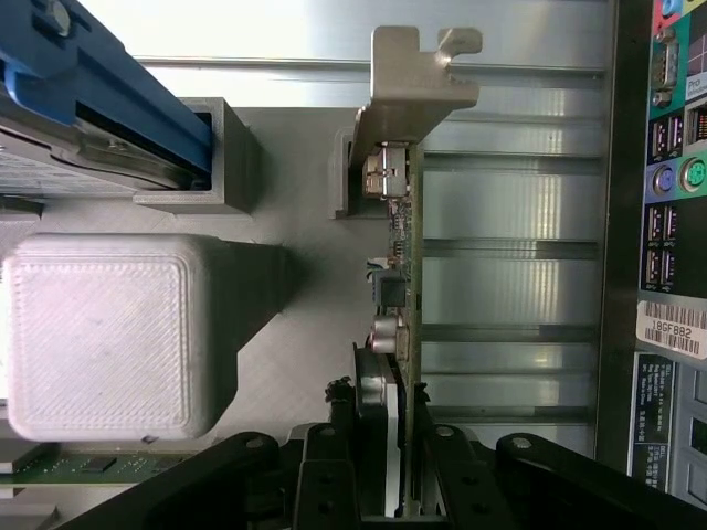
What's the camera depth reading for the gpu @ (405, 277) in mm? A rough figure will do. 129 millimetres
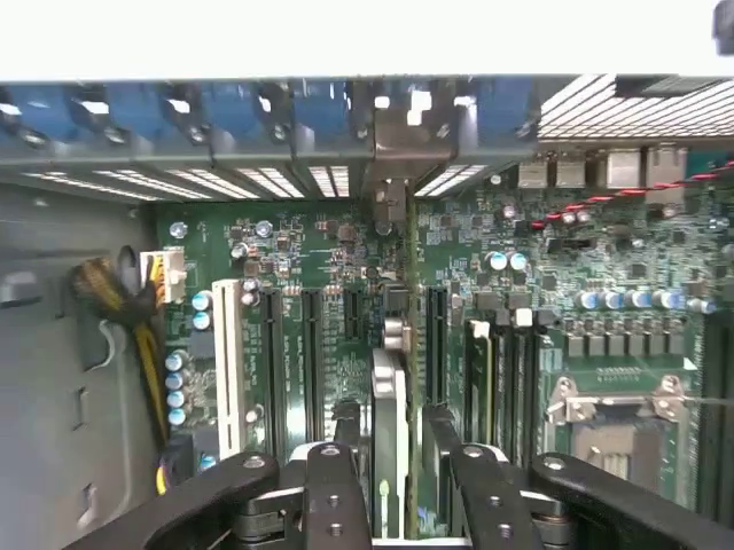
What's the camera depth reading for the point at (156, 37) in mm? A rough figure will do. 71 millimetres
